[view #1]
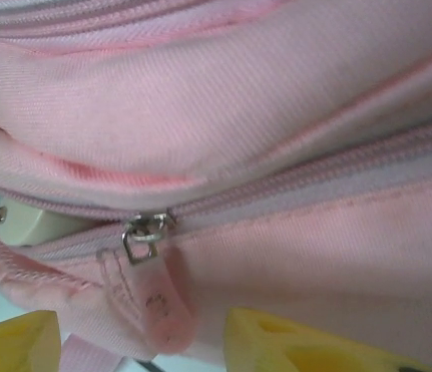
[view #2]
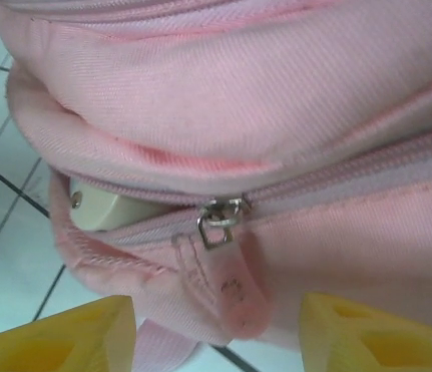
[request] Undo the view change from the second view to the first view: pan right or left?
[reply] Left
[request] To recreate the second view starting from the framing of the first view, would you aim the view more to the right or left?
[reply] Left
